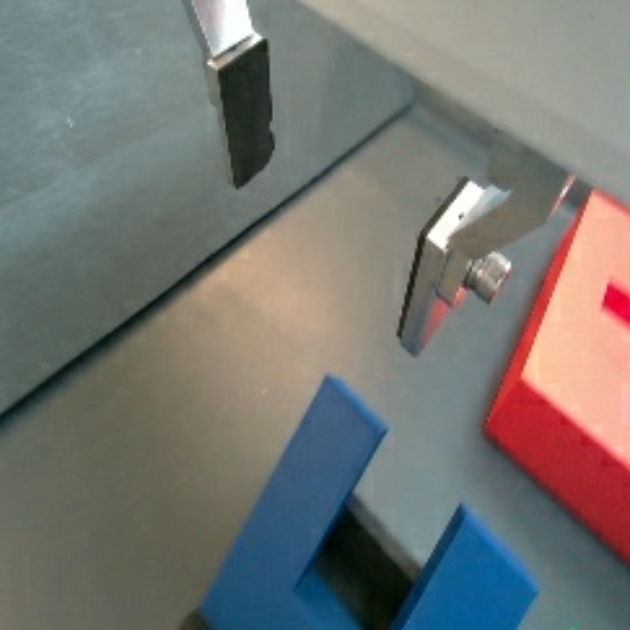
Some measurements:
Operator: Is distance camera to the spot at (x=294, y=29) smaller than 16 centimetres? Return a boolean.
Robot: false
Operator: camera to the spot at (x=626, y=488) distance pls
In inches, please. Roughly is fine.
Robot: 10 inches
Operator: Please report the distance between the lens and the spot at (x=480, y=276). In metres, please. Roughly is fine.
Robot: 0.11 metres
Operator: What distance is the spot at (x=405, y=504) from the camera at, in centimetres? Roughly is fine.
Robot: 26 centimetres
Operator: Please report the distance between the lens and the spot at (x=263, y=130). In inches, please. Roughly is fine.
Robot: 7 inches
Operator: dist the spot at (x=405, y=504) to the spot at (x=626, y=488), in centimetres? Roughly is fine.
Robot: 13 centimetres
